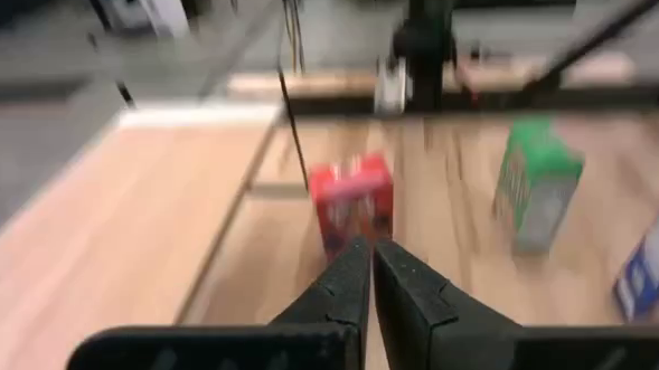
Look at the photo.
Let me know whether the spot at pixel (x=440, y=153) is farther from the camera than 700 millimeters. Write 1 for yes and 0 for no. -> 0
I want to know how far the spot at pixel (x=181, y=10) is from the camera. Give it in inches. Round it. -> That's 141 inches.
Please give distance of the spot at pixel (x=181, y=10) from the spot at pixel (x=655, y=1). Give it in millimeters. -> About 3955 millimeters apart.
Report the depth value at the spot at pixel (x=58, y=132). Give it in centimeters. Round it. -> Somewhere near 254 centimeters.
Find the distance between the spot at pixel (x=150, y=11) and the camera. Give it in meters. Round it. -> Maybe 3.55 meters.
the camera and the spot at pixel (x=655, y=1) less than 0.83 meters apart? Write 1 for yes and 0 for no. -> 1
